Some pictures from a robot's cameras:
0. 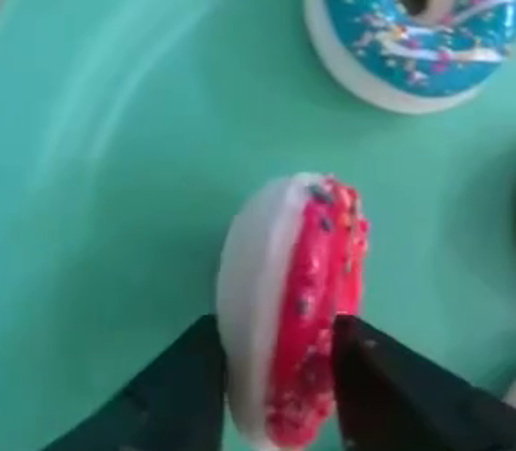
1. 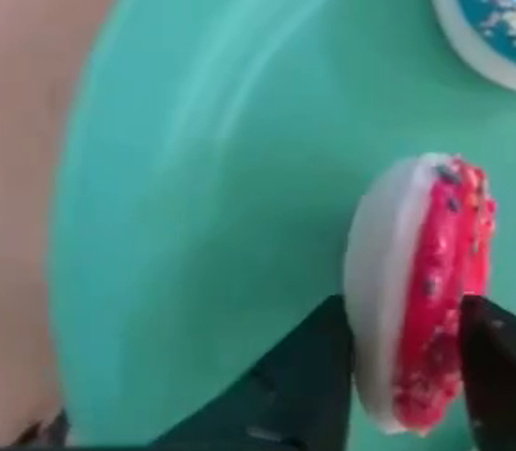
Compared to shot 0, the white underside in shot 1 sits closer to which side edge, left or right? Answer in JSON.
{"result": "right"}
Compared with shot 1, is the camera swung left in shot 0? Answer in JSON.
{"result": "no"}
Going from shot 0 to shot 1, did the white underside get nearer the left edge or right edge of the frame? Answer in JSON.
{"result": "right edge"}
